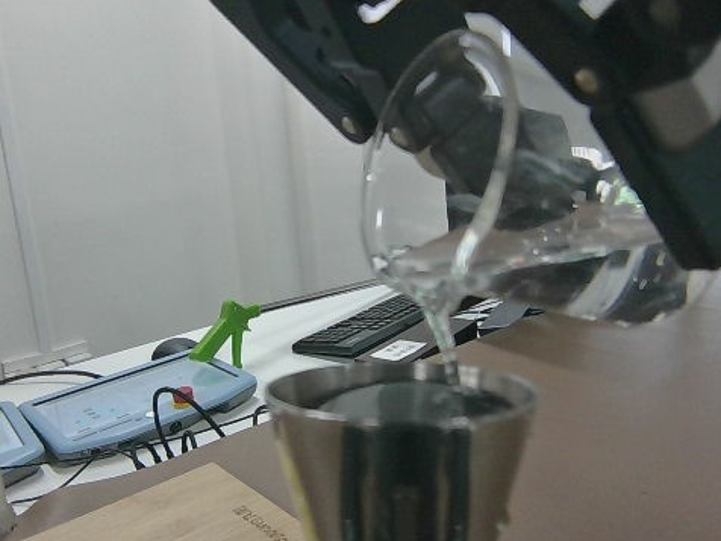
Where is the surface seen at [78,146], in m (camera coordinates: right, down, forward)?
(-1.000, -0.440, 2.466)

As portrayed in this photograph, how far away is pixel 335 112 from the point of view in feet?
0.609

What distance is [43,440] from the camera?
0.917 meters

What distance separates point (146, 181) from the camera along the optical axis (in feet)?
8.665

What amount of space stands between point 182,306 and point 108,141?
27.48 inches

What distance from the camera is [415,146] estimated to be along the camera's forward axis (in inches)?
6.27

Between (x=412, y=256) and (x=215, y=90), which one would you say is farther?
(x=215, y=90)

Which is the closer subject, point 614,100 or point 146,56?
point 614,100

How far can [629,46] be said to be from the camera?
4.74 inches

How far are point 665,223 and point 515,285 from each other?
0.106 feet

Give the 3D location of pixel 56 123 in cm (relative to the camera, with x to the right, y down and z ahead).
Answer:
(-105.1, -50.9, 240.9)

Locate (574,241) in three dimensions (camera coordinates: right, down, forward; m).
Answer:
(0.046, -0.006, 0.151)

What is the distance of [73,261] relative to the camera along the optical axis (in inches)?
98.31

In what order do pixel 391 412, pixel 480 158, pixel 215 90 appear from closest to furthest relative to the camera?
1. pixel 480 158
2. pixel 391 412
3. pixel 215 90

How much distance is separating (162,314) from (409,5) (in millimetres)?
2712

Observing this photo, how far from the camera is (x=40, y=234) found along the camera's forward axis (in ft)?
7.919

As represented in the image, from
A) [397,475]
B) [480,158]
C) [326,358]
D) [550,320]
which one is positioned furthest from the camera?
[326,358]

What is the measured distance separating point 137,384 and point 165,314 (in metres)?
1.726

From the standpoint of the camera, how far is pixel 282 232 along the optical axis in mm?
2730

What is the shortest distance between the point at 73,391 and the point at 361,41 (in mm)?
1042

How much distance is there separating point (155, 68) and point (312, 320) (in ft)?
5.256

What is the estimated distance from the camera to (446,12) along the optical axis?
0.166 m

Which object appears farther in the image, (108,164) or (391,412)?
(108,164)
